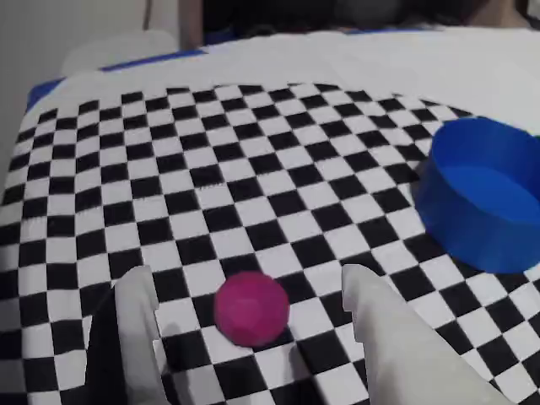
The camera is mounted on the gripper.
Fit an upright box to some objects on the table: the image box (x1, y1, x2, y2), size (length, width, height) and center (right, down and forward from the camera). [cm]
1. magenta faceted ball: [214, 272, 289, 348], [3.0, 3.0, 2.9], [-0.8, 5.3, 20.2] cm

